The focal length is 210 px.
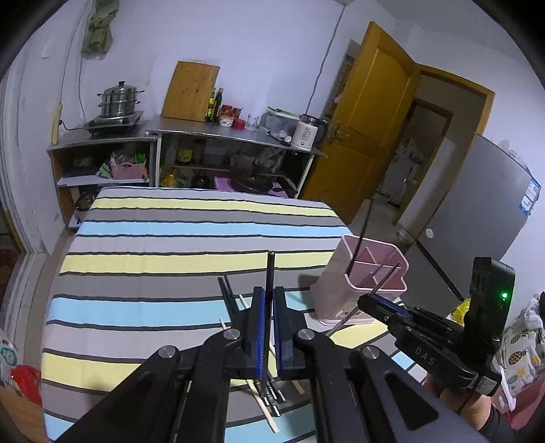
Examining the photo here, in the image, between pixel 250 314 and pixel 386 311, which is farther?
pixel 386 311

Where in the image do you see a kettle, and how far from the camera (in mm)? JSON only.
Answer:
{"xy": [307, 131], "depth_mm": 1222}

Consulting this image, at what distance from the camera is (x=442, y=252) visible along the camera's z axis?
866mm

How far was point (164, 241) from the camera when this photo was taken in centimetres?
39.2

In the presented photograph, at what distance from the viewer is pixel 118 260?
316 mm

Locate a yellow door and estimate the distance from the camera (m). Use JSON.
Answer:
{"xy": [371, 112], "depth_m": 1.342}

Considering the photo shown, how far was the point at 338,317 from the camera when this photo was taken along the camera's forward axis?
0.352 meters

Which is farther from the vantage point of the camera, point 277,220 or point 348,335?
point 277,220

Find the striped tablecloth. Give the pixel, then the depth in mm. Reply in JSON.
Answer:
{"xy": [164, 239], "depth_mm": 396}

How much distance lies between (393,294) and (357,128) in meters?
1.547

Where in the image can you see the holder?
(361,283)

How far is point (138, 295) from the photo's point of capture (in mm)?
286

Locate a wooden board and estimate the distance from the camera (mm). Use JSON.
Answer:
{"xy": [191, 90], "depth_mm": 1103}

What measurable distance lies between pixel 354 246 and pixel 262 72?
5.030ft

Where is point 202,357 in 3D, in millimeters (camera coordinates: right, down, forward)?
(-24, 43, 64)

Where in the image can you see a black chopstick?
(271, 269)

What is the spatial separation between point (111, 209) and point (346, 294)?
0.546 meters

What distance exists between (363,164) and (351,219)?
0.701 meters

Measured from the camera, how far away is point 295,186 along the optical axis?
158.6cm

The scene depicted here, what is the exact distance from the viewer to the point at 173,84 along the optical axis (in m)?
1.039

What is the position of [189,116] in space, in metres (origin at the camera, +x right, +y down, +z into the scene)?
(-0.559, -0.850, 1.210)

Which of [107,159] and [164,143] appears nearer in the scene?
[107,159]

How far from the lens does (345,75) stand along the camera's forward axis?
1268 mm
